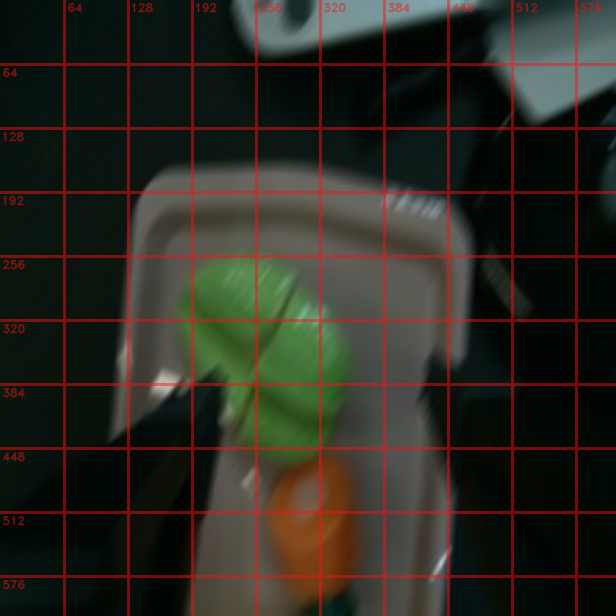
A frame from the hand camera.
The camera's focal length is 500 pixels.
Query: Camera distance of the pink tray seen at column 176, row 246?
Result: 23.4cm.
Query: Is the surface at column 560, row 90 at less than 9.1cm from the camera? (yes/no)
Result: No.
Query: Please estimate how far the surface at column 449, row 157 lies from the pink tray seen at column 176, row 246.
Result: 12.6cm.
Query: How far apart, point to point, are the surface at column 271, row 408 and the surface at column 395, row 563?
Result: 7.7cm.
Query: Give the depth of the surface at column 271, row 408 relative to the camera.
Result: 19.3cm.
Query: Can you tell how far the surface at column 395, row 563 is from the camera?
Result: 21.3cm.
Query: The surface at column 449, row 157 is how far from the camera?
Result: 21.3cm.
